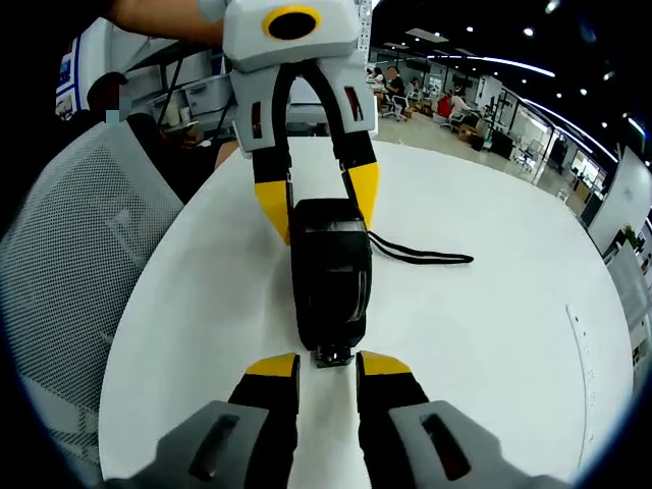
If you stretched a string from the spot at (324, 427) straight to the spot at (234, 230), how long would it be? About 20.9 cm.
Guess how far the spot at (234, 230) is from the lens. About 22.5 cm.
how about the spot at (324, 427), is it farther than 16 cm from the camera No.
